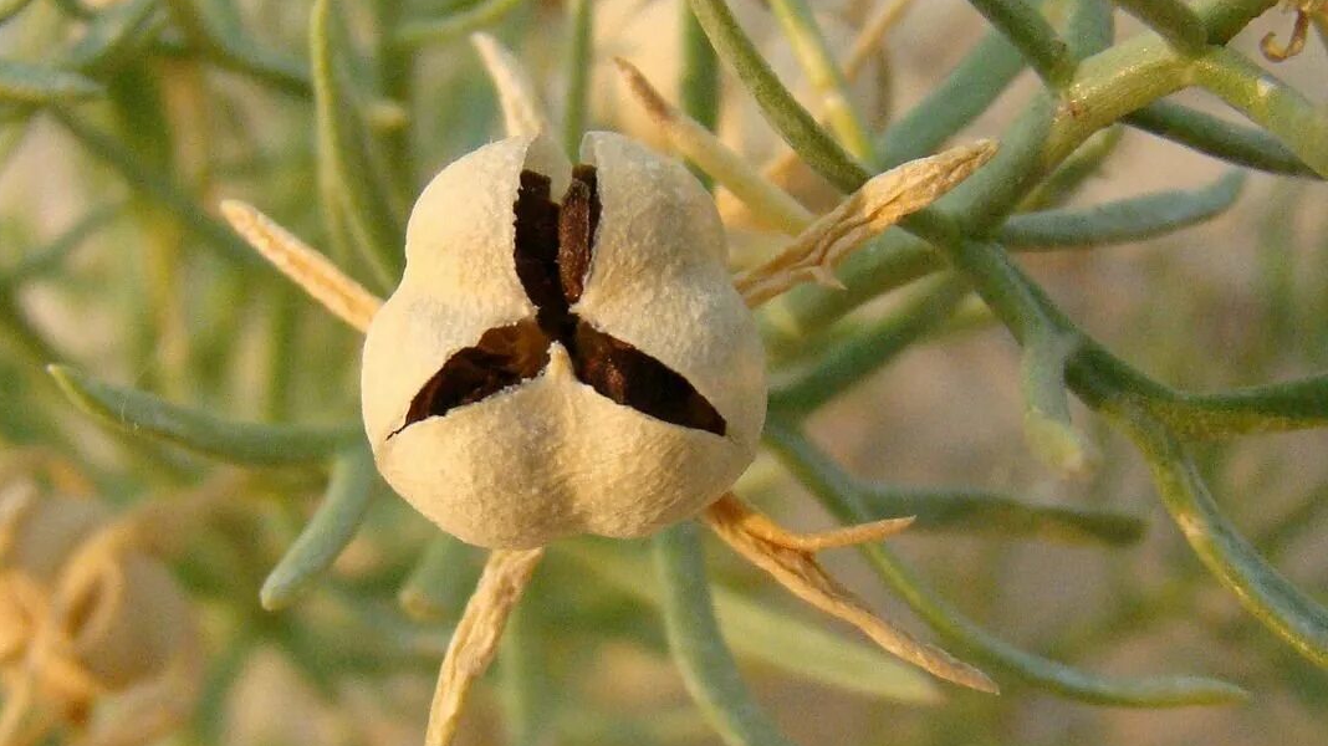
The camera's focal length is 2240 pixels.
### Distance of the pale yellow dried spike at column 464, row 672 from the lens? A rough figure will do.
approximately 52 millimetres

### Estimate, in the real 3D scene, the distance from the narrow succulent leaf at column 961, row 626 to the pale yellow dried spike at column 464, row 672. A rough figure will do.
approximately 14 millimetres

